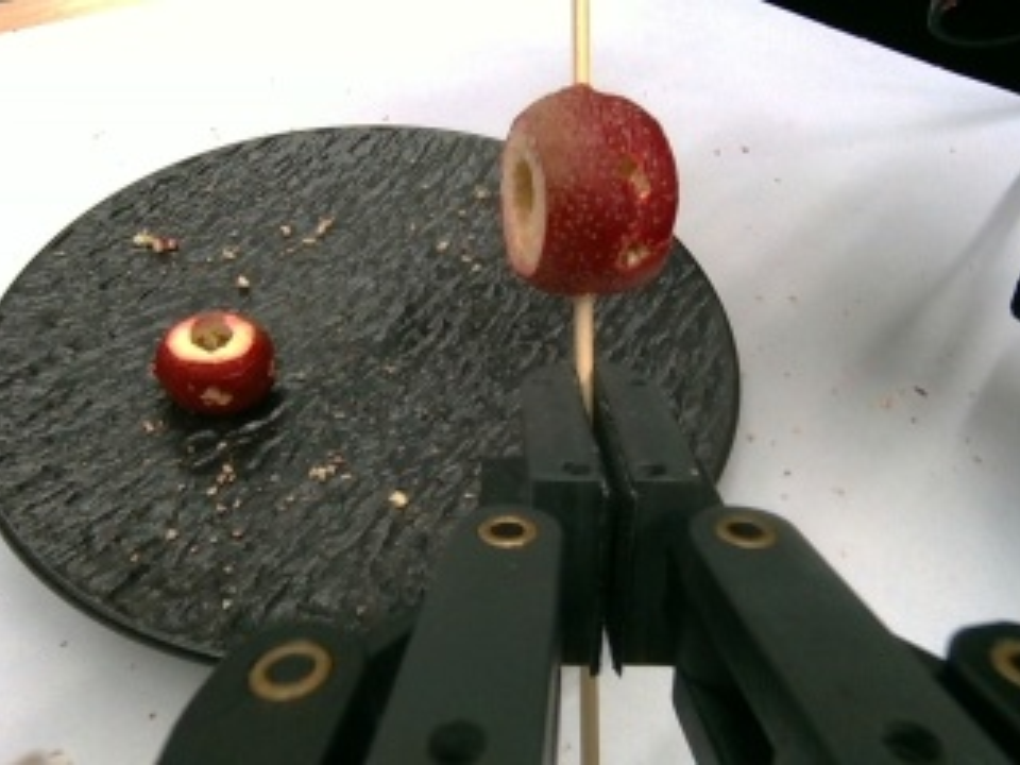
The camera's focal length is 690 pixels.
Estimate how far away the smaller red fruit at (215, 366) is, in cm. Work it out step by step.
True span: about 2.7 cm
Opposite edges: (215, 313), (215, 412)
Span in the image = 412 - 313 = 99 px
Distance from the camera = focal length * true span / span in the image = 690 * 2.7 / 99 = 18.8 cm
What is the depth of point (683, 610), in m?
0.074
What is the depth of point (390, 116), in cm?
32.1
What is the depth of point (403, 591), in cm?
15.2
